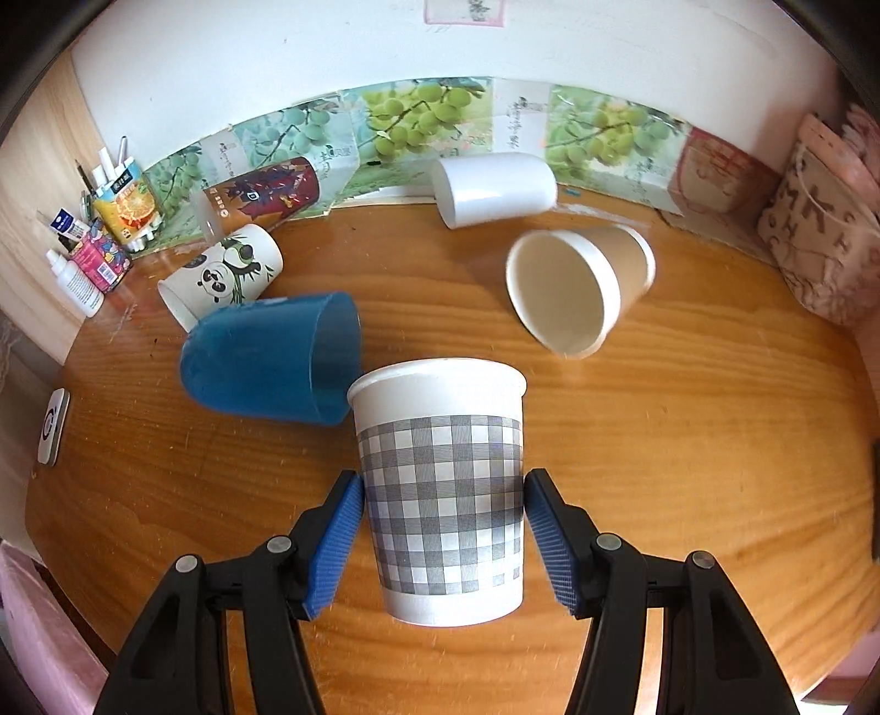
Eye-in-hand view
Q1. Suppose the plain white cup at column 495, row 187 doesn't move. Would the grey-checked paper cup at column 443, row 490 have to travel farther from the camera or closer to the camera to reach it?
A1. farther

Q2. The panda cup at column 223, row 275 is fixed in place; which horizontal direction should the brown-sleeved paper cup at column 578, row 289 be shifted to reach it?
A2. left

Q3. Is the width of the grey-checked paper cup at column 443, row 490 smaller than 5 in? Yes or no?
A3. yes

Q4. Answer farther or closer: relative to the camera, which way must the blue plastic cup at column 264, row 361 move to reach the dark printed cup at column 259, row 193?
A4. farther

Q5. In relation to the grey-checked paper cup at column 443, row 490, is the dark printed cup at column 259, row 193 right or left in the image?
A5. left

